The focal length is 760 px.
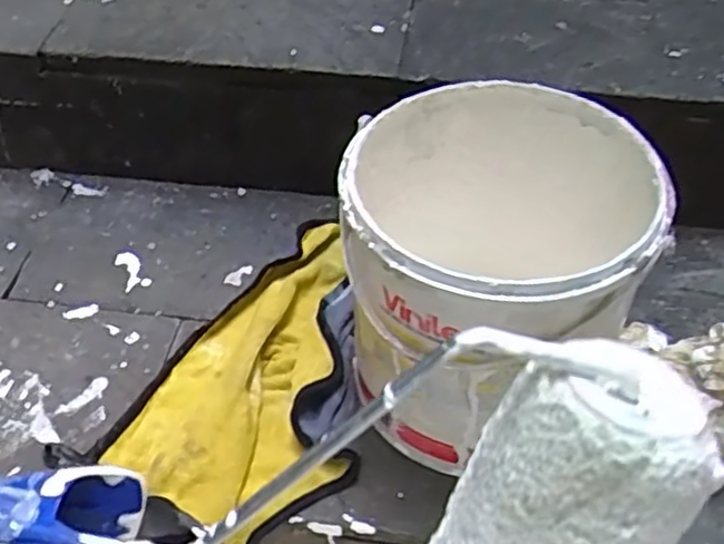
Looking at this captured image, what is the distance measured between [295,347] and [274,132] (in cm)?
19.8

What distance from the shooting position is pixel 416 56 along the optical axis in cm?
62.9

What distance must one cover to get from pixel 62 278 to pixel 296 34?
11.27 inches

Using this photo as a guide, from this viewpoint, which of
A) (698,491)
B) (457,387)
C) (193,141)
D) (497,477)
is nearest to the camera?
(698,491)

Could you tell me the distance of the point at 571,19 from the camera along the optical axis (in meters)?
0.665

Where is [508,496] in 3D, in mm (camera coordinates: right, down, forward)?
(42, 65, 220)

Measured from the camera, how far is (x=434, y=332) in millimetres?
411

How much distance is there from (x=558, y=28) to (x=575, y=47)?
30mm

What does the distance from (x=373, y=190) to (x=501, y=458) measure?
30.3 cm

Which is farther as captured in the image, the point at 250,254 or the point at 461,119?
the point at 250,254

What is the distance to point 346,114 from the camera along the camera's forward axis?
62.3 cm

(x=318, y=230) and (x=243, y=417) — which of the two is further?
(x=318, y=230)

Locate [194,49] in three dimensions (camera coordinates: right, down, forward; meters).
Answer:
(-0.139, -0.185, 0.632)

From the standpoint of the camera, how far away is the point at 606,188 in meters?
0.465

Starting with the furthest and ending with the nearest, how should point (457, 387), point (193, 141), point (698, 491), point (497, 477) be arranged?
point (193, 141)
point (457, 387)
point (497, 477)
point (698, 491)

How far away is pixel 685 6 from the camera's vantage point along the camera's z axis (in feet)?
2.217

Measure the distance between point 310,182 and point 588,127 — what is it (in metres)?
0.287

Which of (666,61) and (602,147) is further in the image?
(666,61)

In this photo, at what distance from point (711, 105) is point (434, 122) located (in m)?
0.228

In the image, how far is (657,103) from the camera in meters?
0.585

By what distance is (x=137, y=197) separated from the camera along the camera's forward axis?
70.3 centimetres

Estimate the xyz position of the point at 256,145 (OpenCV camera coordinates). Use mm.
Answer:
(-93, -112, 673)

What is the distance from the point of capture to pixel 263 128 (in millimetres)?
656
